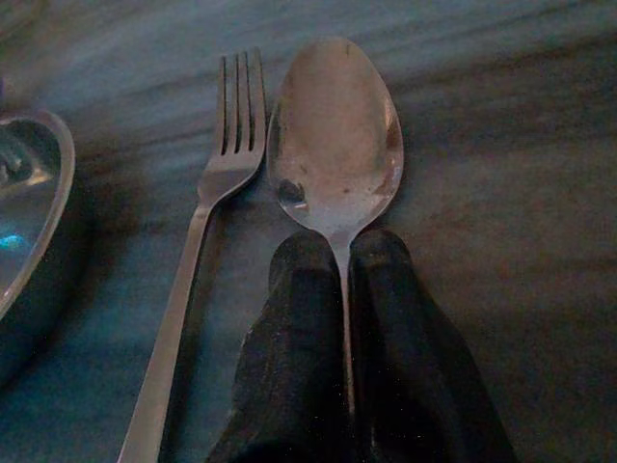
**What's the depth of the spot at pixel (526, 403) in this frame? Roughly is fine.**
7 cm

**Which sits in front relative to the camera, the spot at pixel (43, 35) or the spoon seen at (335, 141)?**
the spoon seen at (335, 141)

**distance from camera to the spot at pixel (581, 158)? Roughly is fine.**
9 cm

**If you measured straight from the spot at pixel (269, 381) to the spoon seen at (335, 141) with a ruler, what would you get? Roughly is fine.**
8 cm

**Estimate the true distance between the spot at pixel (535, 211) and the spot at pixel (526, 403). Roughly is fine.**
4 cm

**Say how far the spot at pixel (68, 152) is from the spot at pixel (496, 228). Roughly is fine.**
13 cm

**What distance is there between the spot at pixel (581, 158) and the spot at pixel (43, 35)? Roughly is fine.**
33 cm

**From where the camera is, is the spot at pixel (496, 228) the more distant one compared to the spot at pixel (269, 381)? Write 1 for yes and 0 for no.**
1

